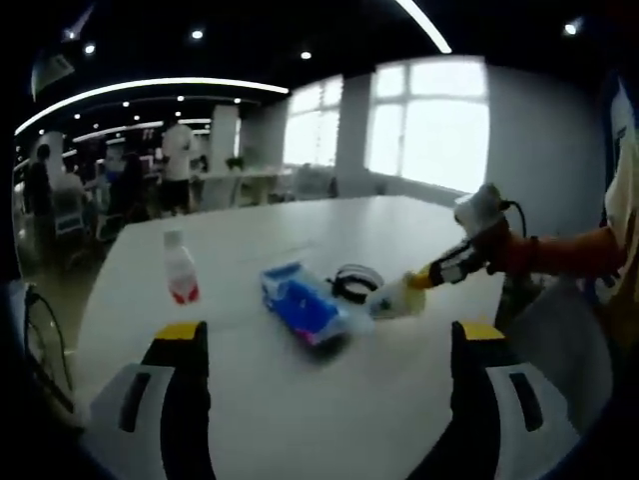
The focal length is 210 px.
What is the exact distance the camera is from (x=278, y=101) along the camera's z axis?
4489mm

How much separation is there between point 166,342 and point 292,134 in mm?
4788

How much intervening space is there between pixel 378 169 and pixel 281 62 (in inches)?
111.44

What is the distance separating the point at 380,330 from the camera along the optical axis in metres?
0.34

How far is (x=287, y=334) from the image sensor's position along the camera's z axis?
0.31 m

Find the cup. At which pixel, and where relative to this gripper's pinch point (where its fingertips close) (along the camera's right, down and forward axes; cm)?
(397, 299), offset (10.3, 4.3, 16.0)

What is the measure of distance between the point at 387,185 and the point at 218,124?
4.57 metres

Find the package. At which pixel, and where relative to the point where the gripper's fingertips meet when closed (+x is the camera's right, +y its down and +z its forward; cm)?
(304, 305), offset (-3.7, 6.6, 21.0)

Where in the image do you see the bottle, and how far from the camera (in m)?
[180,268], 0.246 m

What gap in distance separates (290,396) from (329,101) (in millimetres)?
4029

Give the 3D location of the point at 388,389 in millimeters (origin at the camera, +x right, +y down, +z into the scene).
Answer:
(82, 208, 220)

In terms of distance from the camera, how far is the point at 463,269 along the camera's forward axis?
0.789 feet

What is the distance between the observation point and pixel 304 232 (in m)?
0.79

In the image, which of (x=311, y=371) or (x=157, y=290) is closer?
(x=311, y=371)

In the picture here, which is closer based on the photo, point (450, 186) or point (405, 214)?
point (405, 214)

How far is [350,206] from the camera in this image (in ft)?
4.36

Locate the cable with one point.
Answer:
(353, 280)

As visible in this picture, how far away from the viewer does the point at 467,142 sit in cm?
181.3

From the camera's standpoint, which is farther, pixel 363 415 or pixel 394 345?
pixel 394 345

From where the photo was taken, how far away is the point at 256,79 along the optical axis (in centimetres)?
344.5

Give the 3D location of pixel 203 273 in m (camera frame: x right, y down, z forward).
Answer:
(-0.301, 0.094, 0.442)
